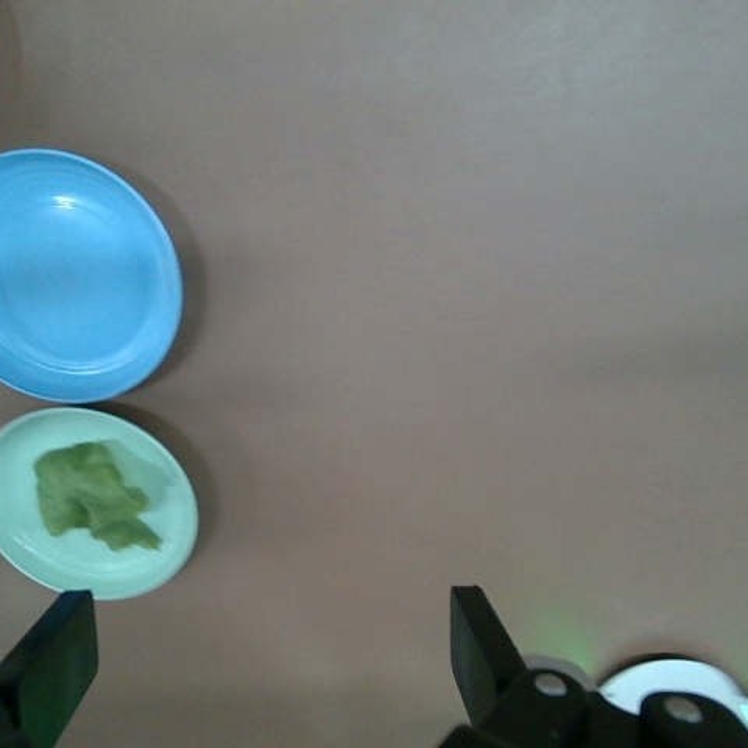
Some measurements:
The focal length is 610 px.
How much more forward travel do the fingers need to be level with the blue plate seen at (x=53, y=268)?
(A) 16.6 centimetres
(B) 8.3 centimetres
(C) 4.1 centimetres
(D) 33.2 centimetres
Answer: (D)
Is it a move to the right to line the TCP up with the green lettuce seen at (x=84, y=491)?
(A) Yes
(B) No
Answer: (B)
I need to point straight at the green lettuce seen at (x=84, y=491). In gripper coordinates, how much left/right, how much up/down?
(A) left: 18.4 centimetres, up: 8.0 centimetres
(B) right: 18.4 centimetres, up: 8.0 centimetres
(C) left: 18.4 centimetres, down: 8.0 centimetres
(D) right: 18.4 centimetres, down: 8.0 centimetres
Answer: (C)
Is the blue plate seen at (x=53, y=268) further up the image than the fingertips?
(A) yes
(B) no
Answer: (A)
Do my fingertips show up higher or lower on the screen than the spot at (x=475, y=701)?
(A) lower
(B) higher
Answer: (B)
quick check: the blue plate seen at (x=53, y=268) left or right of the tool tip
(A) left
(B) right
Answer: (A)
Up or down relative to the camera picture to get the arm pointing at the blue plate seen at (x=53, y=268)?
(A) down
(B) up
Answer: (B)
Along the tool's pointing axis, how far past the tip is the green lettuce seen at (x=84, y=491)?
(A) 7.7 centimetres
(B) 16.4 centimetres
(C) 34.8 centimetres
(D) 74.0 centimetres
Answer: (C)
